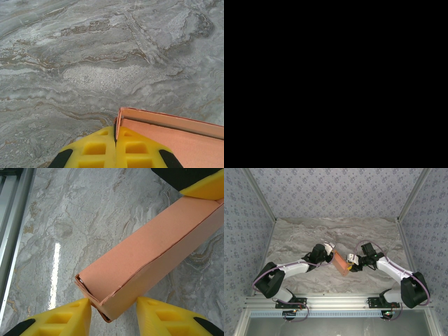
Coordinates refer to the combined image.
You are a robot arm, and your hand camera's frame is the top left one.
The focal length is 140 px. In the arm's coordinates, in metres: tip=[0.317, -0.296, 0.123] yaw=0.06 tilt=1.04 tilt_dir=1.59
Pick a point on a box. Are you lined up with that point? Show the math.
Box: pixel (175, 134)
Where the gripper would land if lowered straight down: (109, 155)
Offset right in the image ≈ 0.043 m
Offset up in the image ≈ 0.001 m
Image right, in the arm's axes = (cos(yaw), sin(yaw)) = (cos(0.06), sin(0.06)) = (0.998, 0.060)
Image up, in the arm's axes = (-sin(yaw), cos(yaw)) = (-0.060, 0.998)
Move = offset right × image right + offset up × image up = 0.043 × (0.998, 0.060) + 0.001 × (-0.060, 0.998) = (0.043, 0.004) m
New position = tip + move = (0.317, -0.296) + (0.043, 0.004) = (0.360, -0.292) m
Distance to move = √(0.043² + 0.004²) = 0.043 m
Lined up (within 0.02 m)? 0.043 ≥ 0.02, so no
